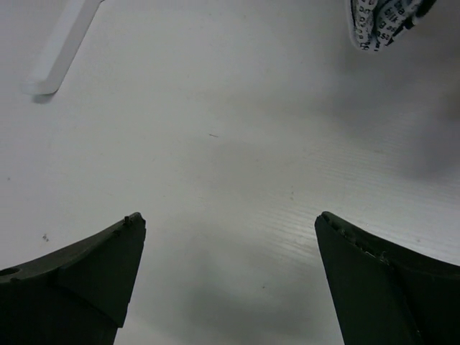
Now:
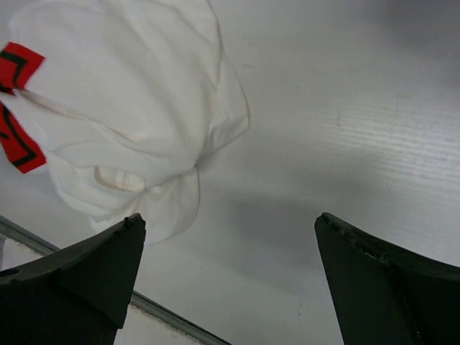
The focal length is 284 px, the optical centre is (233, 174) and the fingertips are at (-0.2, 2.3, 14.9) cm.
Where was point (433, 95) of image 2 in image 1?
[373, 183]
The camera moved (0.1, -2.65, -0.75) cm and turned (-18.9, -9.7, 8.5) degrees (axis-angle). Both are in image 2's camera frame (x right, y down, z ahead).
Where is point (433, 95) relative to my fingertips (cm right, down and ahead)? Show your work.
Match in image 1: (373, 183)
Lens distortion: small
Without the rotation = (373, 183) rotated by (18.9, 9.7, -8.5) degrees = (443, 53)
Shift in y = 53 - 95 = -42 px
Pixels from centre = 53 - 174 = -121 px
Depth = (focal length × move down - pixels from centre × move ahead) / shift = (284 × (-2.65) - (-121) × (-0.75)) / (-42) = (-752.6 - 90.75) / (-42) = -843.35 / (-42) = 20.1 cm
Right of the camera ≈ 14.4 cm
Down from the camera ≈ -5.6 cm
Offset = (right, down, depth) - fingertips = (14.4, -5.6, 20.1) - (-0.2, 2.3, 14.9) = (14.6, -7.9, 5.2) cm
Between the fingers? no
